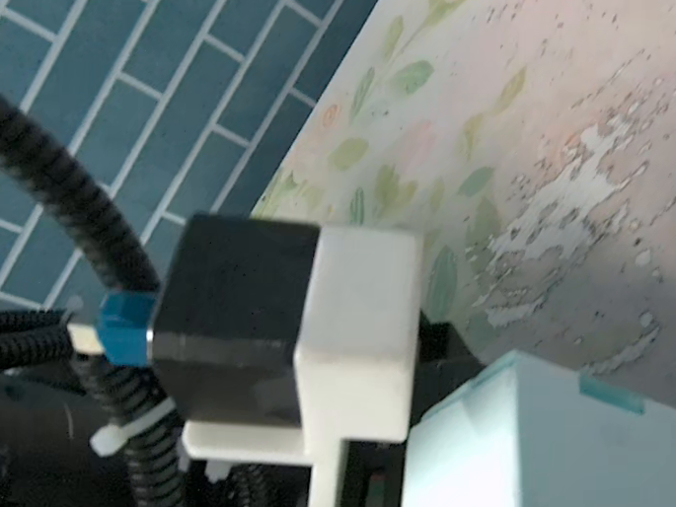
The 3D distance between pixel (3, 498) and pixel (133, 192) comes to 52.5 cm.
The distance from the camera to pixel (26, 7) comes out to 59.4 cm.
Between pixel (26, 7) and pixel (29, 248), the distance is 19.4 cm.
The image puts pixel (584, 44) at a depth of 33.4 cm.
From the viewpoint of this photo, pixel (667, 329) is 23.2 cm away.
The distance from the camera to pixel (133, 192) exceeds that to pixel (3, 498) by 50.5 cm.
